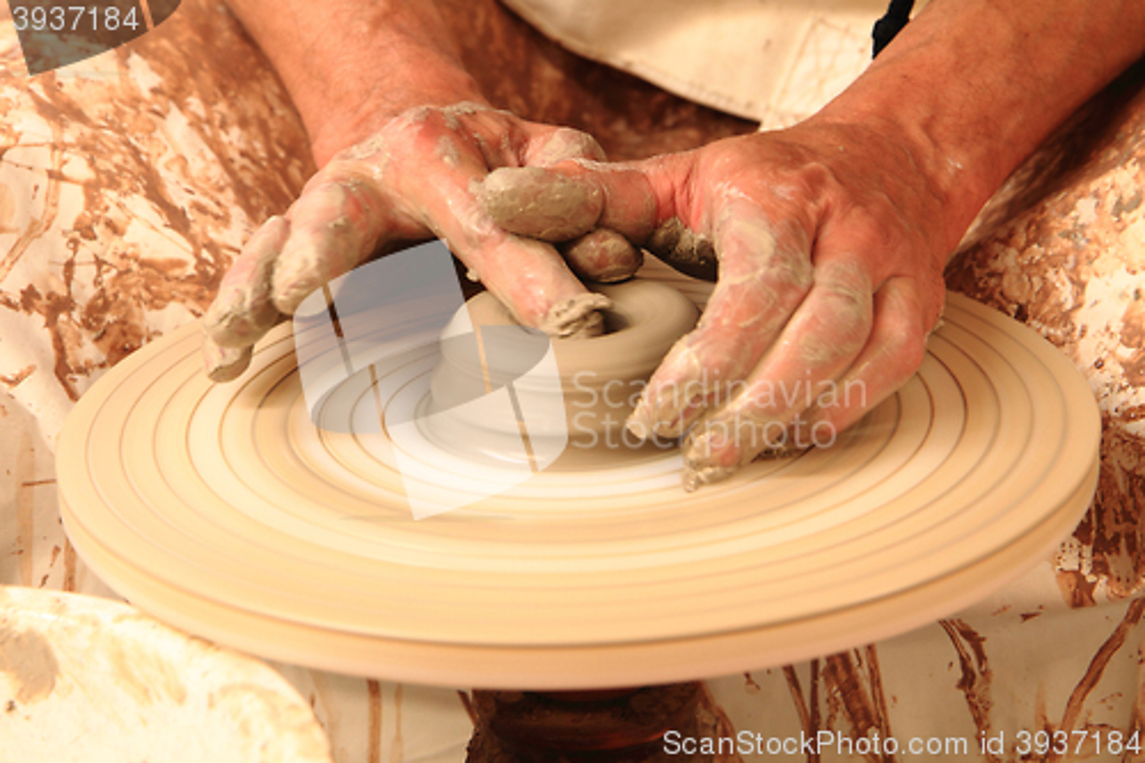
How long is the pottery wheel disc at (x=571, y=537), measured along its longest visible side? 36.0 centimetres.
